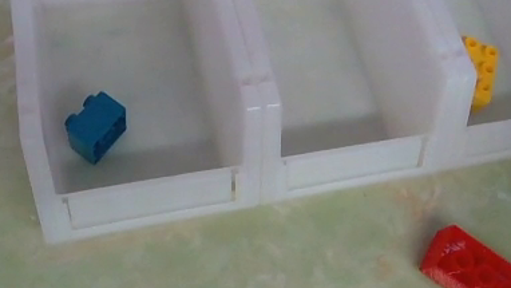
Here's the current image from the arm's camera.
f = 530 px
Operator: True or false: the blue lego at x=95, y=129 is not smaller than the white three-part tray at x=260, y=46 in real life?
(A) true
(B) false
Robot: B
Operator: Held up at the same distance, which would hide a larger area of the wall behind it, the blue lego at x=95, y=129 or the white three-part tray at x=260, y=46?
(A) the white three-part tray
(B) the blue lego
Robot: A
